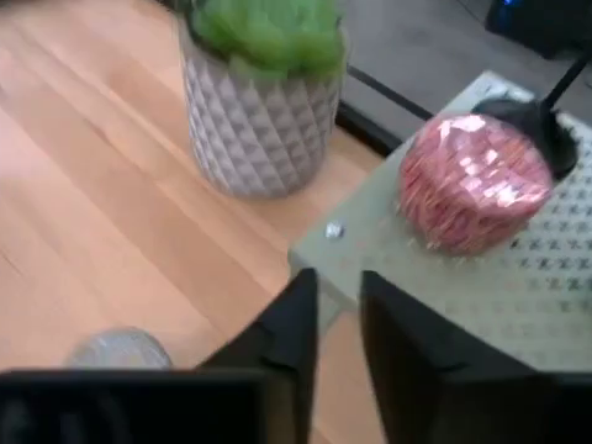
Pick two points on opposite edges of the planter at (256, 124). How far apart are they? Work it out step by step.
True size ≈ 11.9 cm
Edges: (188, 102), (326, 148)
Apparent size = √((326 − 188)² + (148 − 102)²) = 145 px
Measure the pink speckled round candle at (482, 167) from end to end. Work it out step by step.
True size ≈ 6.9 cm
Edges: (413, 225), (523, 135)
Apparent size = √((523 − 413)² + (225 − 135)²) = 142 px
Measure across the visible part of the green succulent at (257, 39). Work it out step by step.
True size ≈ 9.3 cm
Edges: (199, 39), (342, 39)
Apparent size = 342 − 199 = 143 px
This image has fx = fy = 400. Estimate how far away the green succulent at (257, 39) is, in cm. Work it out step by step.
Distance from the camera = focal length × true size / apparent size = 400 × 9.3 / 143 = 26.0 cm
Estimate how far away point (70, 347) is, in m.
0.272
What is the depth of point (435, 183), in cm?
16.7
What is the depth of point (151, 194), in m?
0.355
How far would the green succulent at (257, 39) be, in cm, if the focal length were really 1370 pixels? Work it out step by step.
Distance from the camera = focal length × true size / apparent size = 1370 × 9.3 / 143 = 89.1 cm
